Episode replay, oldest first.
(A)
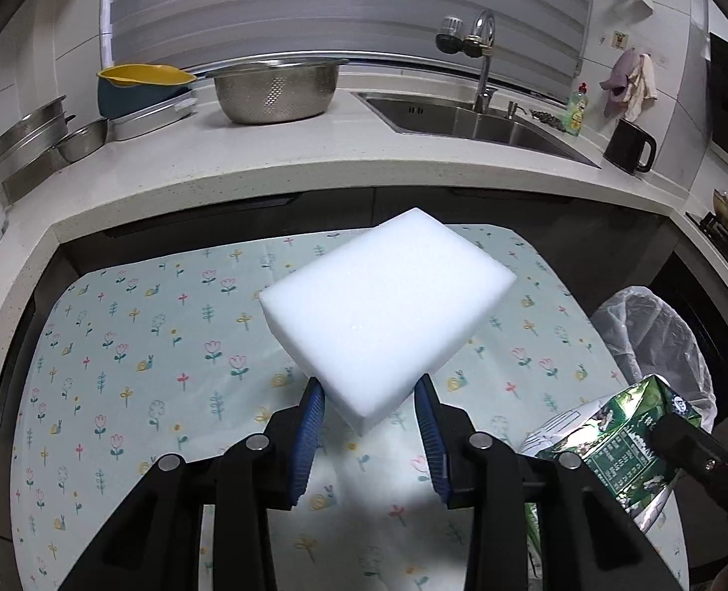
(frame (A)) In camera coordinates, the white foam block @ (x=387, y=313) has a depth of 0.12 m.
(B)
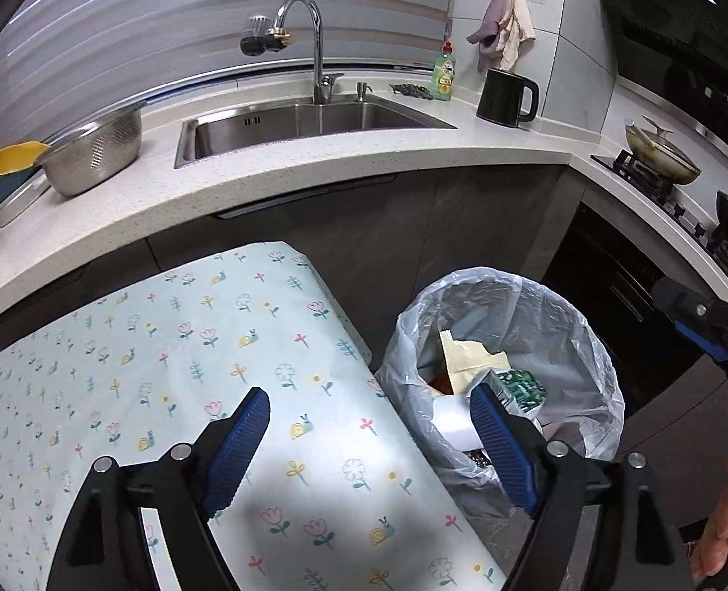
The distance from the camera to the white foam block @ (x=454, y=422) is 0.28 m.
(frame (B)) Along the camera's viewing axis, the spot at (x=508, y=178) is 0.64 m out.
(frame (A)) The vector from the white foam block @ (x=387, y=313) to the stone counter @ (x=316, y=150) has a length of 0.33 m.
